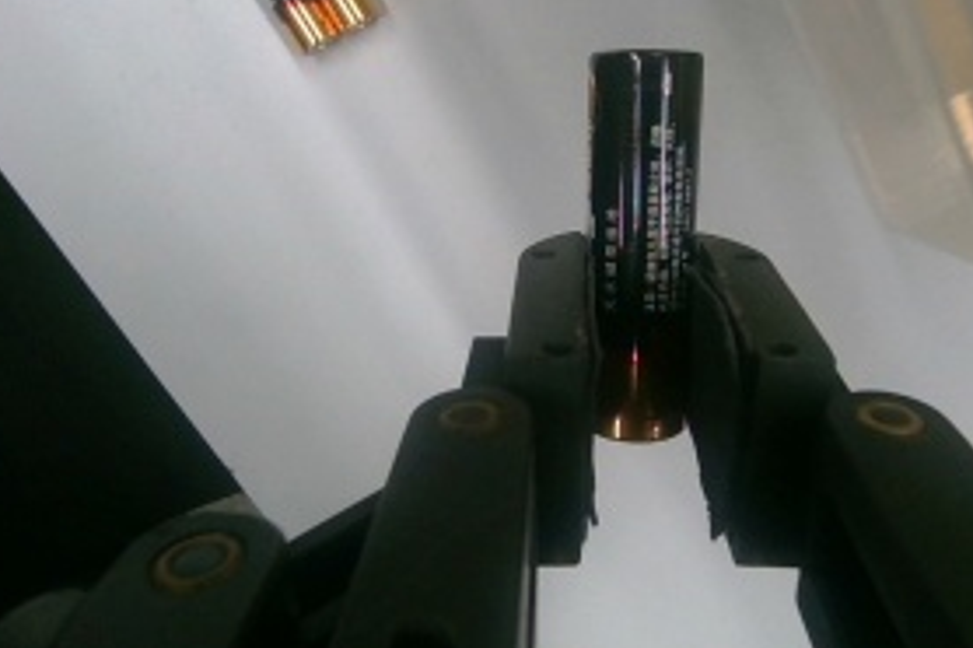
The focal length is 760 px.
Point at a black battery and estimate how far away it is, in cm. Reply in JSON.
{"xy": [642, 211], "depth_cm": 9.9}
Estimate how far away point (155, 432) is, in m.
0.329
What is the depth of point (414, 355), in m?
0.277
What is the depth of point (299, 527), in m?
0.287
